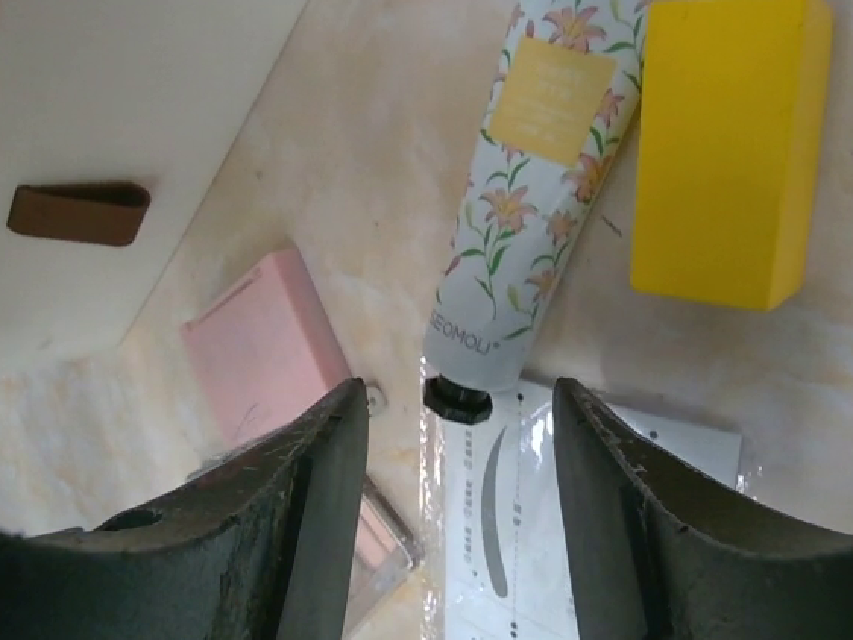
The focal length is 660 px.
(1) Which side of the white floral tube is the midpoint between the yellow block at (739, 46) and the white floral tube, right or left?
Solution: right
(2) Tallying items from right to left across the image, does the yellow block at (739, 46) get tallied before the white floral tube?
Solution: yes
